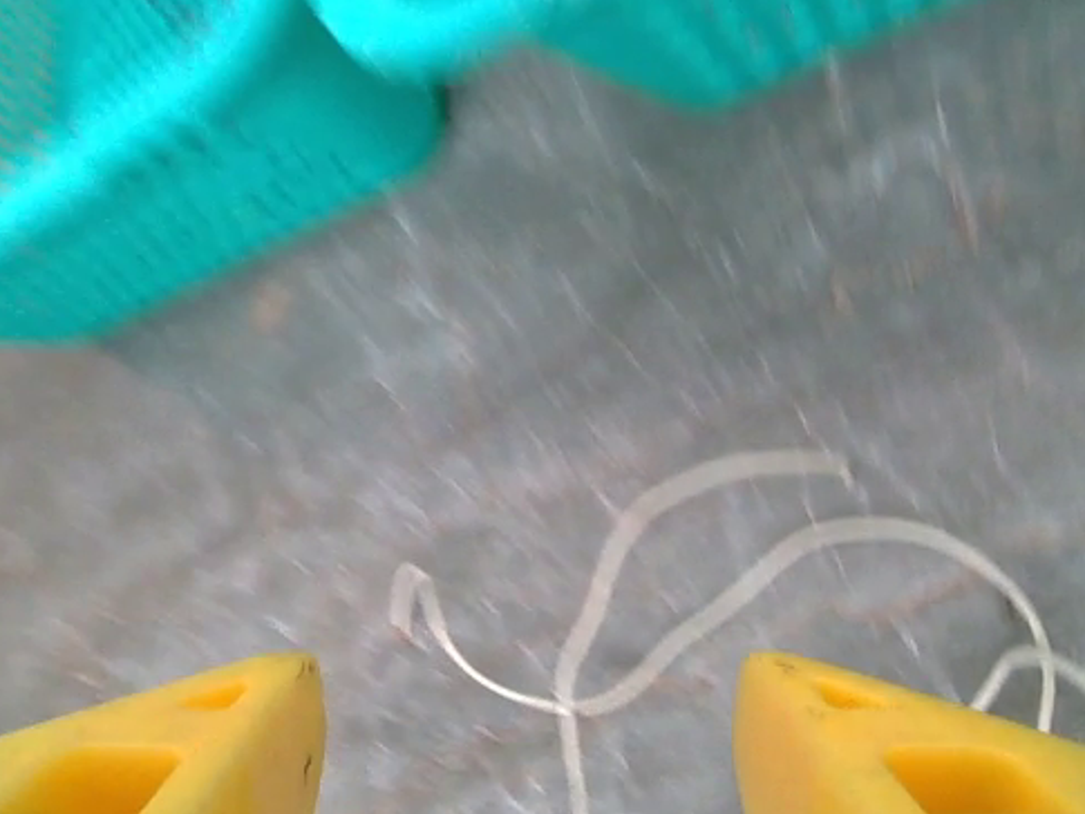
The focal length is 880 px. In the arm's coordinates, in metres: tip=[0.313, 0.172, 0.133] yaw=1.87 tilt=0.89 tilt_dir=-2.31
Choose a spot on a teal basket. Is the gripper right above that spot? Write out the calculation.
Teal basket: at (77, 97)
Spot straight below the gripper: (819, 654)
Gap right in the image ≈ -0.308 m
Gap up in the image ≈ 0.236 m
Image right, in the arm's axes = (cos(yaw), sin(yaw)) = (cos(1.87), sin(1.87)) = (-0.295, 0.956)
Image up, in the arm's axes = (-sin(yaw), cos(yaw)) = (-0.956, -0.295)
Move = gap right × image right + gap up × image up = -0.308 × (-0.295, 0.956) + 0.236 × (-0.956, -0.295) = (-0.135, -0.364) m
Goal = tip + move = (0.313, 0.172) + (-0.135, -0.364) = (0.178, -0.192) m
Length of the move = √((-0.135)² + (-0.364)²) = 0.388 m
Lined up (within 0.02 m)? 0.388 ≥ 0.02, so no
